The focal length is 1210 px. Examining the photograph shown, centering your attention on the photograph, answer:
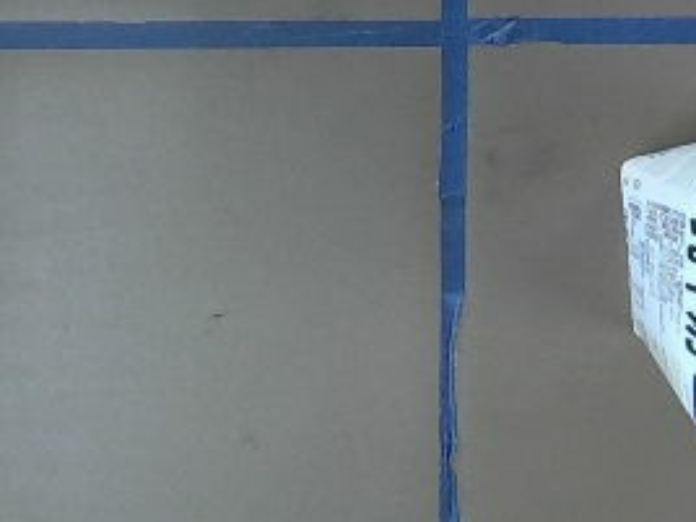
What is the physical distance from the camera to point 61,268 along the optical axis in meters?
0.485

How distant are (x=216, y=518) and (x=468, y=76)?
0.207 m

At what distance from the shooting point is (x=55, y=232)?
48.2 centimetres

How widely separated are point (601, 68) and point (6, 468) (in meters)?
0.287

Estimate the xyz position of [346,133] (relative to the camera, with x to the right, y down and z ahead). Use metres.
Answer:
(0.000, -0.049, 0.465)

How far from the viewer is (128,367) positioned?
49.2 centimetres

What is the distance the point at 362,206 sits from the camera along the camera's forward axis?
47.1cm

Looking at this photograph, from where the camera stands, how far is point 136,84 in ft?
1.531

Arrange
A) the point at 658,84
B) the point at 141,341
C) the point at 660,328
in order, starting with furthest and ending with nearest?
the point at 141,341, the point at 658,84, the point at 660,328

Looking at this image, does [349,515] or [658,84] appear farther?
[349,515]

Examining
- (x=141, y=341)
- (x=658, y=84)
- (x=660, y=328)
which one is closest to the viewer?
(x=660, y=328)

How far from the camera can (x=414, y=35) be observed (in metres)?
0.455

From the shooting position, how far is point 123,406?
0.496 metres

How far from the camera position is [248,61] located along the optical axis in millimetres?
462

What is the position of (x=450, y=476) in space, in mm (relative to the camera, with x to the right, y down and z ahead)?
(42, 88, 493)

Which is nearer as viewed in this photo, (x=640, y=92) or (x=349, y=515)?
(x=640, y=92)

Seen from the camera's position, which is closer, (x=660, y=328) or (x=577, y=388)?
(x=660, y=328)

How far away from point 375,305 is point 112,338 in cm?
10.5

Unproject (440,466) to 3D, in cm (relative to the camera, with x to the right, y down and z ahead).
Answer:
(3.8, 8.4, 49.3)

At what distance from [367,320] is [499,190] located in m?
0.074

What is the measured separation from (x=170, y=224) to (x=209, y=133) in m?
0.039

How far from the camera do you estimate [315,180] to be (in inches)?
18.50
